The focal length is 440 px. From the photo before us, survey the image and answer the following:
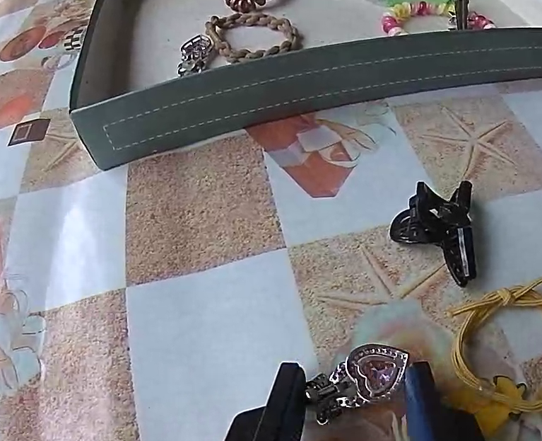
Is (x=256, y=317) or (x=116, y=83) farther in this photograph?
(x=116, y=83)

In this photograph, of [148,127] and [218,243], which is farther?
[148,127]

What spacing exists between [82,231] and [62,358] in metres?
0.06

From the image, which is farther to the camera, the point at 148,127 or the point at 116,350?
the point at 148,127

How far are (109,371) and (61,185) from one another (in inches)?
3.96

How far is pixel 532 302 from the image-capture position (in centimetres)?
13.0

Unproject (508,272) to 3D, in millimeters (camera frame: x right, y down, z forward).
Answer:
(86, 18, 141)

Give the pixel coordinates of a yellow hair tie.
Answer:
(520, 338)

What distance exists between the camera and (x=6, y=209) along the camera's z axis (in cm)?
19.0

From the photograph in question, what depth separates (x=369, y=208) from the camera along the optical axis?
16.6 cm

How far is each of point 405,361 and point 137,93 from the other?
0.474 ft

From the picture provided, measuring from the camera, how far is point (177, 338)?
144 mm

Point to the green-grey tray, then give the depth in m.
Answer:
(350, 90), 0.197 m

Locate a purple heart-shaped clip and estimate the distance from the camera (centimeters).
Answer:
(375, 372), 12.3 centimeters

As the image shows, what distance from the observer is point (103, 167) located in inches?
7.74

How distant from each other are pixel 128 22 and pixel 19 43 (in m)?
0.10

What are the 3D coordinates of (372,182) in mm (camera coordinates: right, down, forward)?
(41, -16, 174)

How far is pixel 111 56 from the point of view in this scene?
9.81 inches

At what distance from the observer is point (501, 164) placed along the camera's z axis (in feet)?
0.57

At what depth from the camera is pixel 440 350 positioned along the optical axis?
129 millimetres
